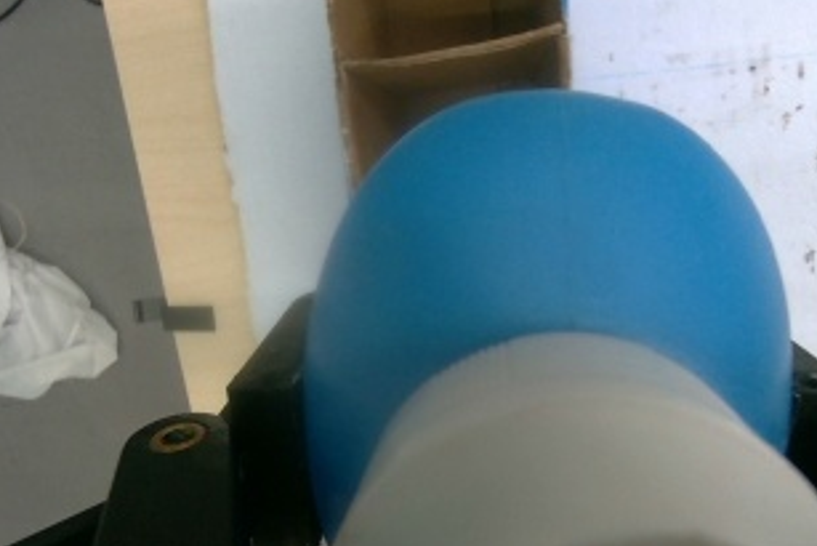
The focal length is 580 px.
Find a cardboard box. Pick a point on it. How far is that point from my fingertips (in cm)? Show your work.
Where the fingertips would meet: at (504, 345), depth ≈ 11.4 cm
Cardboard box: at (395, 33), depth ≈ 39.3 cm
Ahead = object depth - fingertip depth = 39.3 - 11.4 = 27.9 cm
Right of the fingertips ≈ -5.1 cm
Down from the fingertips ≈ -19.4 cm
Straight-line distance = √(ahead² + right² + down²) = √(27.9² + (-5.1)² + (-19.4)²) = 34.4 cm
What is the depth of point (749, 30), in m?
0.38
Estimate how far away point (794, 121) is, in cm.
39.1
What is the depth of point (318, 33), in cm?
40.5
